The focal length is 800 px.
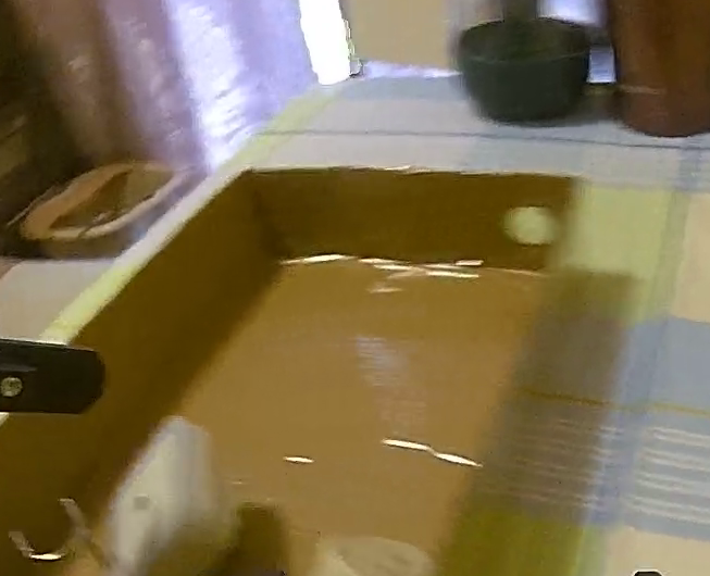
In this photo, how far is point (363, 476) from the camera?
0.357 metres

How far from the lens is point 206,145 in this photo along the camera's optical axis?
80.29 inches

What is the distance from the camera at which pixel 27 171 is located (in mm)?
2226

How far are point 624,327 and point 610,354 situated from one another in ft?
0.078

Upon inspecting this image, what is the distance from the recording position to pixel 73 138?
2.273 m

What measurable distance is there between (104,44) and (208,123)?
37.1 cm

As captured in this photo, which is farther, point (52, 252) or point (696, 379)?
point (52, 252)

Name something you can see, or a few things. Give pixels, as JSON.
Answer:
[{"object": "thin wire hook", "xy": [45, 555]}]

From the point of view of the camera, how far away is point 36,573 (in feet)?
1.121

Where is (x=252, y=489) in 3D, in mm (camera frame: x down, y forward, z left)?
(91, 364, 48)

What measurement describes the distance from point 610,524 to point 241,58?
5.620 feet

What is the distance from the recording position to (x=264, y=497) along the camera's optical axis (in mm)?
358

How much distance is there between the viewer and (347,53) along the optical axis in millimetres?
1562

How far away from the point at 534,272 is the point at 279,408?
0.546 ft

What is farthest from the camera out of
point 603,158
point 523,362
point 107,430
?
point 603,158

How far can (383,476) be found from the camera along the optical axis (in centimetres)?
35.4

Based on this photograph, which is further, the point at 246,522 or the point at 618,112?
the point at 618,112

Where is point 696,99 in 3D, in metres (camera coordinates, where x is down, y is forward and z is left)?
(-0.150, 0.572, -0.255)
